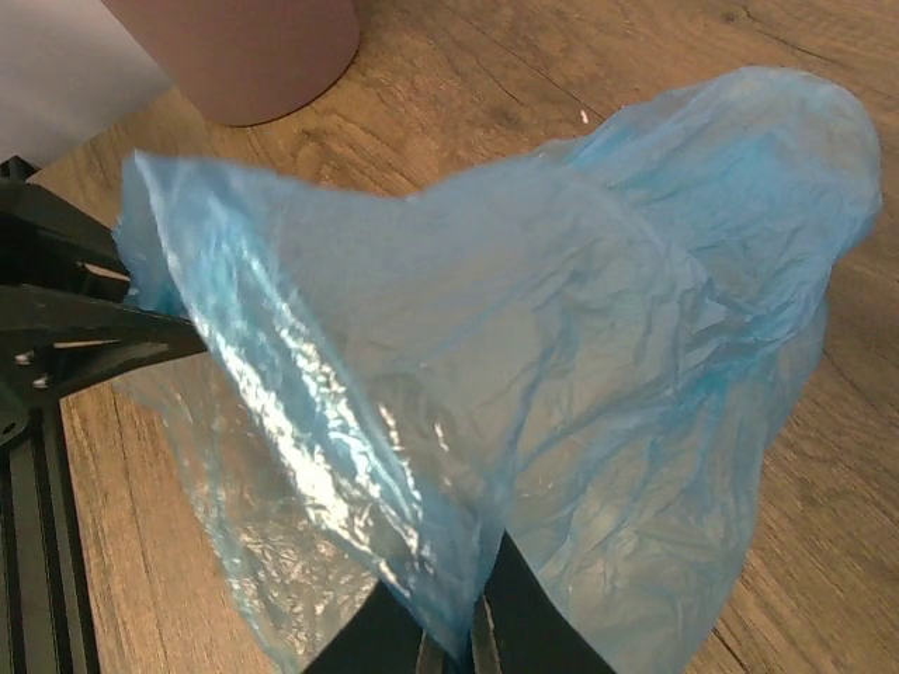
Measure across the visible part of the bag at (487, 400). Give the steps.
True size: about 39.6 cm
Edge pixels: (173, 444), (819, 354)
Size in pixels = sqrt((819 - 173)^2 + (444 - 354)^2) = 652 px
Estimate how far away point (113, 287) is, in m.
0.24
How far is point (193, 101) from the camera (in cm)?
53.1
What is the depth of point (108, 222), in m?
0.52
